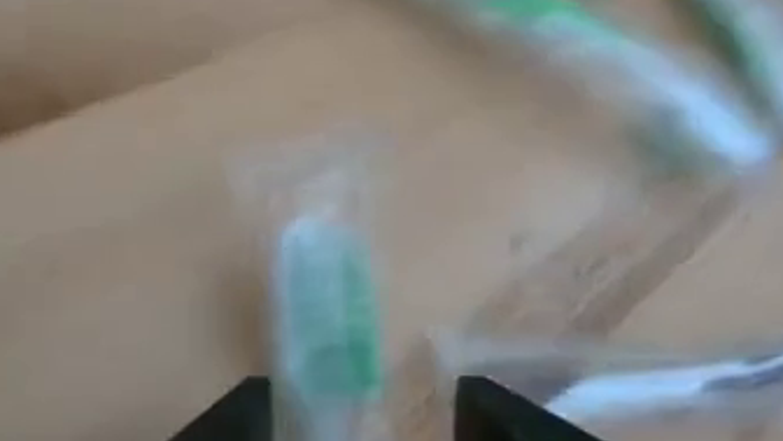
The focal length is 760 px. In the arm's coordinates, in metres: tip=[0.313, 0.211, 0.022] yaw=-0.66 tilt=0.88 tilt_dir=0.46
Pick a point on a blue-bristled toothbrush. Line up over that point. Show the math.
Blue-bristled toothbrush: pixel (325, 309)
Where the gripper would land: (292, 433)
Error right in the image ≈ 0.006 m
Error up in the image ≈ 0.023 m
Image right, in the arm's axes = (cos(yaw), sin(yaw)) = (cos(-0.66), sin(-0.66)) = (0.790, -0.613)
Image up, in the arm's axes = (-sin(yaw), cos(yaw)) = (0.613, 0.790)
Move = error right · image right + error up · image up = 0.006 · (0.790, -0.613) + 0.023 · (0.613, 0.790) = (0.019, 0.014) m
New position = tip + move = (0.313, 0.211) + (0.019, 0.014) = (0.332, 0.225) m
Length of the move = √(0.019² + 0.014²) = 0.024 m
Already lined up (within 0.02 m)? 0.024 ≥ 0.02, so no
